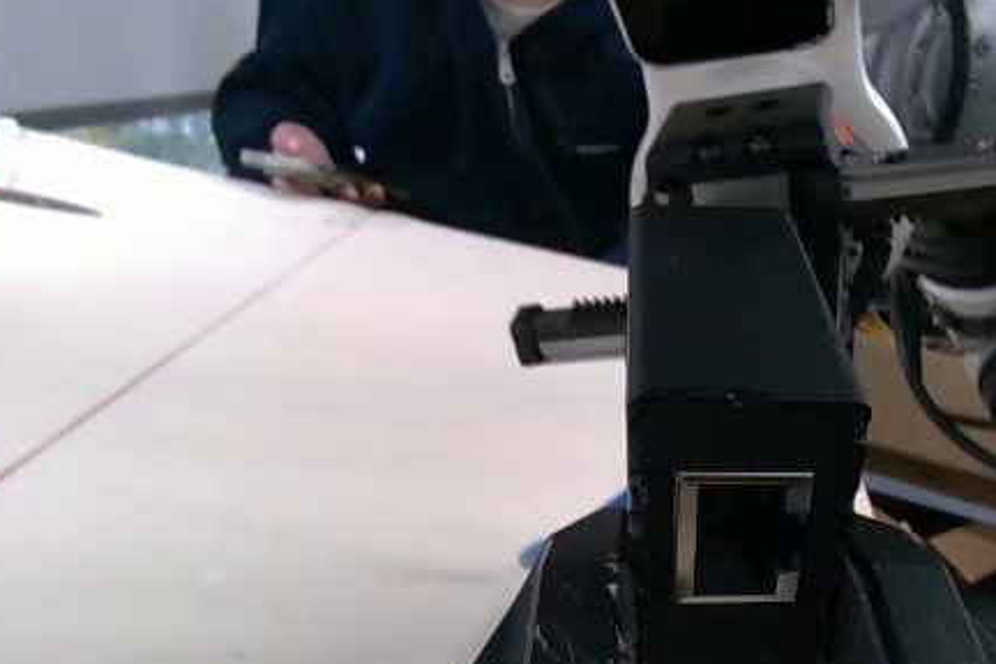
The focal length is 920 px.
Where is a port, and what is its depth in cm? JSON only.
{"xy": [741, 522], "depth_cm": 8.4}
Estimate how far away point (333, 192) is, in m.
0.836
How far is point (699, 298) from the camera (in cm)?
9.6
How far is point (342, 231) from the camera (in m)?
0.738
